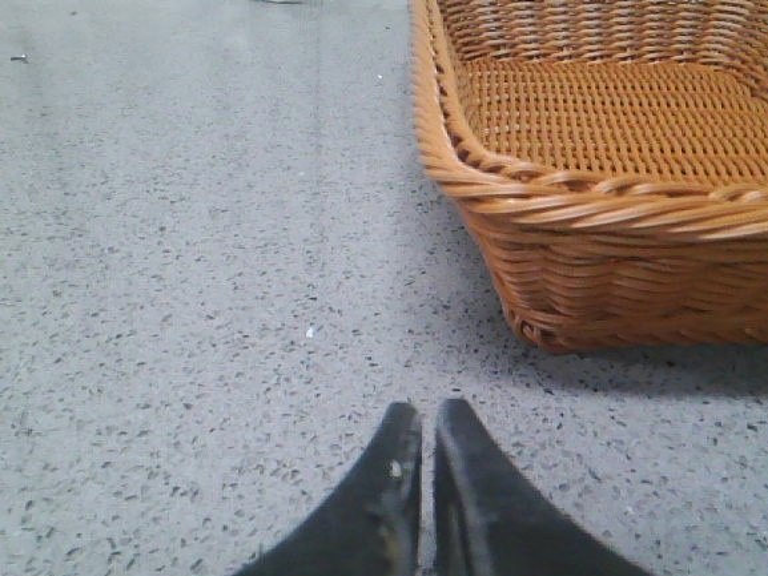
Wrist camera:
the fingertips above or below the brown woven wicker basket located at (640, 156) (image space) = below
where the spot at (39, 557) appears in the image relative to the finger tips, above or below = below
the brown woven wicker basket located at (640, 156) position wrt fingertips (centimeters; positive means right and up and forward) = [+10.5, +2.3, +21.7]
